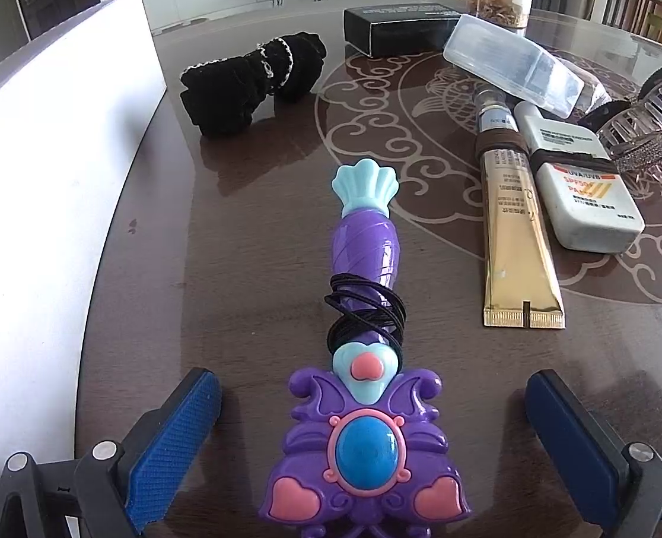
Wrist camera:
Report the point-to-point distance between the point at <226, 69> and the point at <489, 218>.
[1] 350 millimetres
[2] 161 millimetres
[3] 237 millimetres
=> 2
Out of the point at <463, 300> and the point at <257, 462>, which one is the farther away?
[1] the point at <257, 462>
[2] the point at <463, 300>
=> 2
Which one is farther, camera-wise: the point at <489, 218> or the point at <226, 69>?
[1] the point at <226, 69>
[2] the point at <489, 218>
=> 1
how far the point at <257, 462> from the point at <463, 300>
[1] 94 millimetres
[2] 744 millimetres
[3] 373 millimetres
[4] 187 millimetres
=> 1
